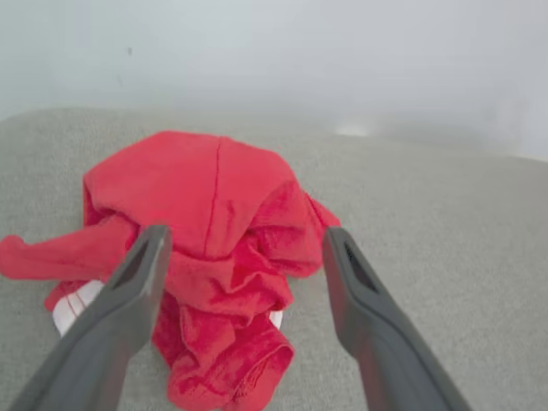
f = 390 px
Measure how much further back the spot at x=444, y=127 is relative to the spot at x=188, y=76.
16.7cm

